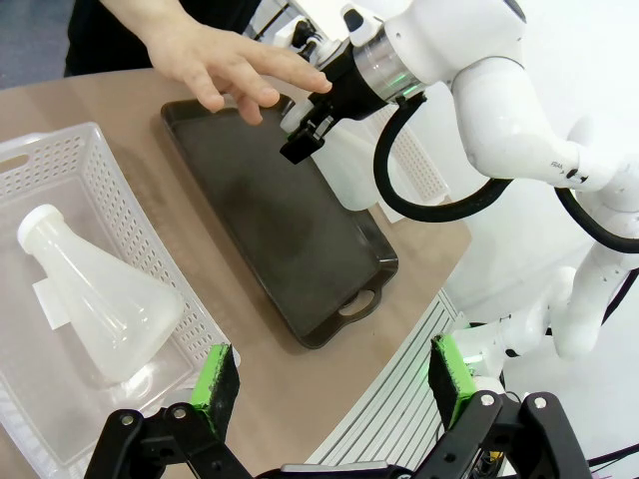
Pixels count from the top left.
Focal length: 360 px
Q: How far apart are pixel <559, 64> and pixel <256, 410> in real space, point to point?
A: roughly 129.8 centimeters
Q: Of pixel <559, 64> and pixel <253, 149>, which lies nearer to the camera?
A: pixel <253, 149>
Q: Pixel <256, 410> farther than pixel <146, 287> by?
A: roughly 9.5 centimeters
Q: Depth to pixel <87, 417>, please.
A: roughly 25.9 centimeters
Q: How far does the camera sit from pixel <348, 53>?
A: roughly 35.2 centimeters
